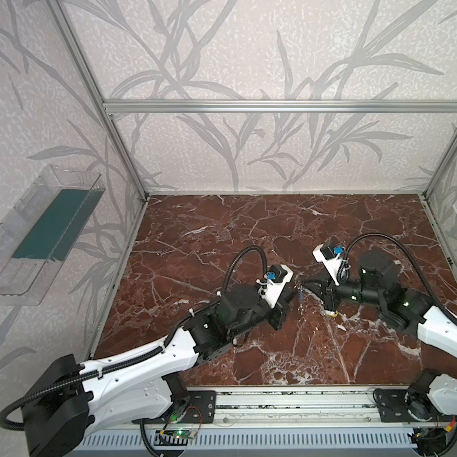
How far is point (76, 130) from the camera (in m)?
0.866
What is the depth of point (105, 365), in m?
0.456
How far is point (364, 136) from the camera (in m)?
1.089
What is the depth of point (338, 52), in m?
0.865
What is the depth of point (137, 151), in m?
1.114
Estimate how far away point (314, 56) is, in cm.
87.3
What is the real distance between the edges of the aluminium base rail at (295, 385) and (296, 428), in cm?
9.2
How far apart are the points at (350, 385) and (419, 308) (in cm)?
36.6
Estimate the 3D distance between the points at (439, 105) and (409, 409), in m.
0.886
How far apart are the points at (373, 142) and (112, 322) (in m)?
1.056
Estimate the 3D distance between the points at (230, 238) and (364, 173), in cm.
60.3
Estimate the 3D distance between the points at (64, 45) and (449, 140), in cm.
125.1
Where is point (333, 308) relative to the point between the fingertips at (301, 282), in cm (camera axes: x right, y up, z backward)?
6.3, -4.0, 8.3
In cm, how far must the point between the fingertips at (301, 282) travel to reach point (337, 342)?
26.0
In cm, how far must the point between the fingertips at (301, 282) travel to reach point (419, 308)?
27.2
